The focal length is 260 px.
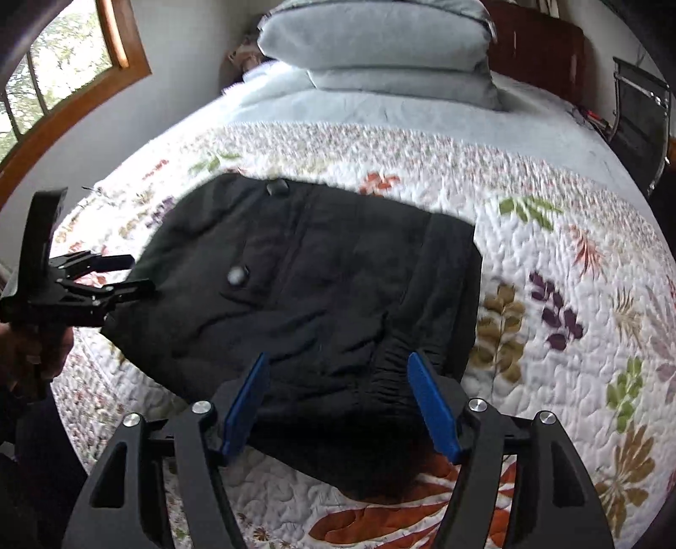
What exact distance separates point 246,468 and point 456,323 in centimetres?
19.2

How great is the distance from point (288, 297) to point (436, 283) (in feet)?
0.326

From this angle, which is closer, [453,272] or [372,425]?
[372,425]

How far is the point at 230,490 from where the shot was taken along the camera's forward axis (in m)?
0.152

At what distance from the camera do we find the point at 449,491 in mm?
133

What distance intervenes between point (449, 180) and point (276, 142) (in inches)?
14.83

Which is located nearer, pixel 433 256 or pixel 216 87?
pixel 433 256

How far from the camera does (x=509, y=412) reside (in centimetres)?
15.6

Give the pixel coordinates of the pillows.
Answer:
(380, 46)

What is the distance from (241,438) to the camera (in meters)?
0.072

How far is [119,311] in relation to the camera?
0.598 feet

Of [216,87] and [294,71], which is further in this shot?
[216,87]

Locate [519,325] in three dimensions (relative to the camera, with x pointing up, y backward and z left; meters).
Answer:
(-0.035, -0.193, -0.165)

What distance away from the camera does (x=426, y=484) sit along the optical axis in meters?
0.140

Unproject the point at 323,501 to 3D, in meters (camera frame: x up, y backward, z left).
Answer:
(-0.157, -0.143, 0.010)

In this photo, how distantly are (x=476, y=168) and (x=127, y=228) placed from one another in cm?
65.4

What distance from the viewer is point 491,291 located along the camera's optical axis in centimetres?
21.8

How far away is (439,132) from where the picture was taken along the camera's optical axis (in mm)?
450
